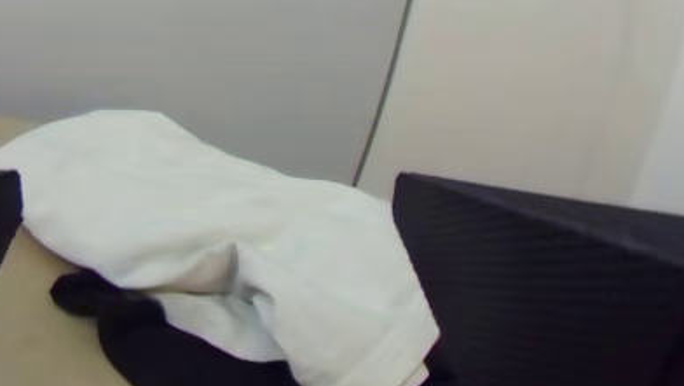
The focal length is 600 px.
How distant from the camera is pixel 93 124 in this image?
42.2cm

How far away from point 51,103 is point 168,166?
0.890 ft

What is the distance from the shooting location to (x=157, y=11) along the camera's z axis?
0.594 meters

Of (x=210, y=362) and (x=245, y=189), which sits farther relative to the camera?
(x=245, y=189)

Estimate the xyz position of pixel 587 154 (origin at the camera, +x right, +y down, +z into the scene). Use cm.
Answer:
(53.2, -5.4, 122.8)

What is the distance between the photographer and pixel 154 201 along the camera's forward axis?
0.350 metres

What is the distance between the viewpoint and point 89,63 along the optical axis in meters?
0.580

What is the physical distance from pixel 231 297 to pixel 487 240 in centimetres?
25.3

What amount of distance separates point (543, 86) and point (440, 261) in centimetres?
99.7

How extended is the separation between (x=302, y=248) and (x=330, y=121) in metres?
0.493

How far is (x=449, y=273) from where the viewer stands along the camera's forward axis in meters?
0.098

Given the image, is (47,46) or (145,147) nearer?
(145,147)

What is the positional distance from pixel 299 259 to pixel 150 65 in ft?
1.308

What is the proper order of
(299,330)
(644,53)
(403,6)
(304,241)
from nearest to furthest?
(299,330)
(304,241)
(403,6)
(644,53)

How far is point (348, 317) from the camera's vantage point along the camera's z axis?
0.943 ft

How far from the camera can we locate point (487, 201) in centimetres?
8.6

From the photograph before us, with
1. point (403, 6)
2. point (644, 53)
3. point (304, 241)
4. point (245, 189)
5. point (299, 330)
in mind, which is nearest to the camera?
point (299, 330)

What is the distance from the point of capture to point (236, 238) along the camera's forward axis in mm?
321

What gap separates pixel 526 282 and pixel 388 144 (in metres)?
0.787

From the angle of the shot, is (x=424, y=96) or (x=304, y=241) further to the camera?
(x=424, y=96)

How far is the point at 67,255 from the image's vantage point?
1.055 feet

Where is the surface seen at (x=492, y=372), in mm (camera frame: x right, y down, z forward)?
(24, 28, 88)

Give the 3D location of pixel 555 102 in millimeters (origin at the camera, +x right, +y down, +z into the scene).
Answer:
(401, -146, 1063)
